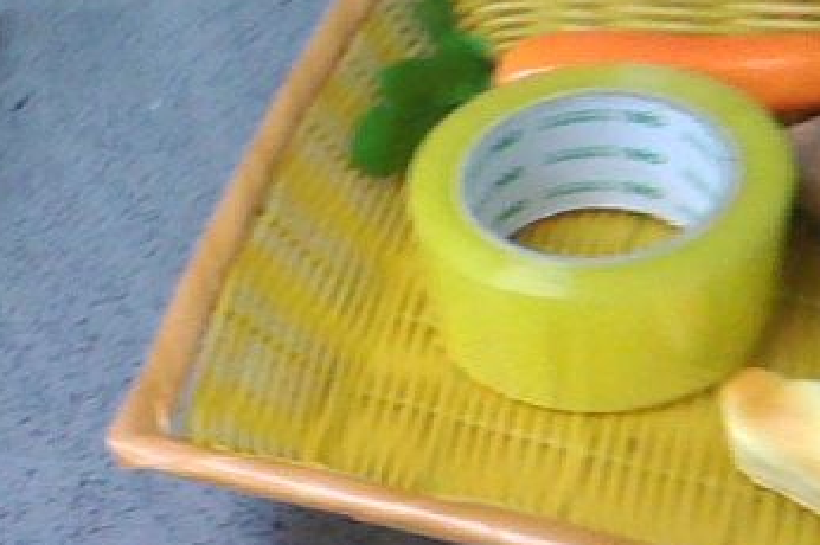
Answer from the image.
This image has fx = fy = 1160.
Input: Distance of the tape from the lens?
Options: 1095 mm | 325 mm | 596 mm
Output: 325 mm
Input: What's the minimum gripper opening that fits around the tape?
Options: 62 mm | 102 mm
Output: 102 mm
Input: What's the spatial distance between the tape at [650, 323] and the carrot at [799, 72]?
Options: 75 mm | 125 mm
Output: 125 mm
Input: What's the camera depth reading for the carrot?
Options: 384 mm | 132 mm | 225 mm
Output: 384 mm
